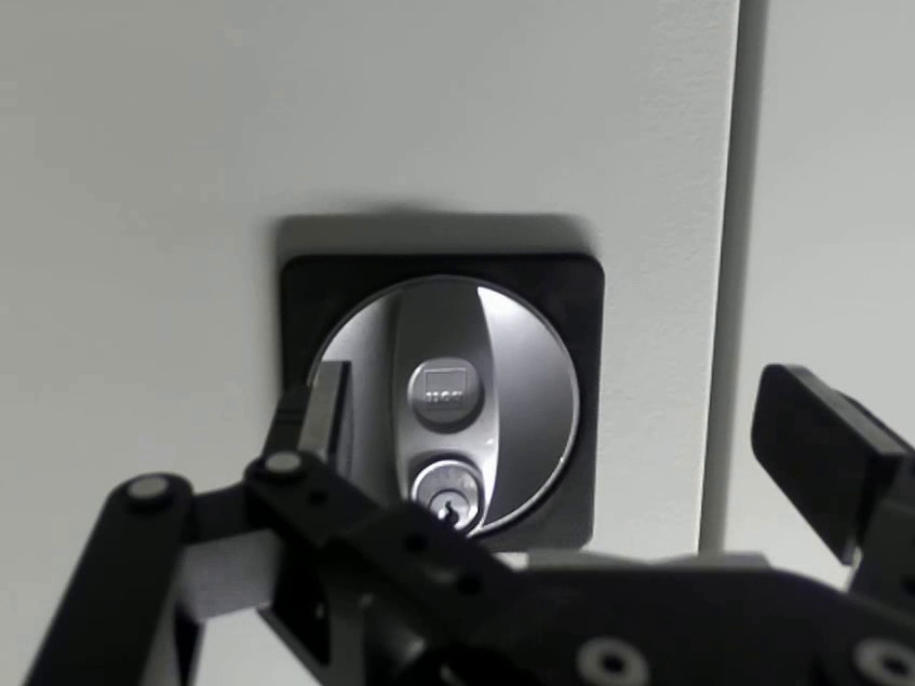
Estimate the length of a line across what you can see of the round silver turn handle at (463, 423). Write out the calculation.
Physical span: about 7.4 cm
Edge pixels: (425, 276), (491, 531)
Apparent span = sqrt((491 - 425)^2 + (531 - 276)^2) = 263 px
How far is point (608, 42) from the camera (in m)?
0.188
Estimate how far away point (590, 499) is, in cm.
20.7
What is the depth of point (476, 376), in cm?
18.9
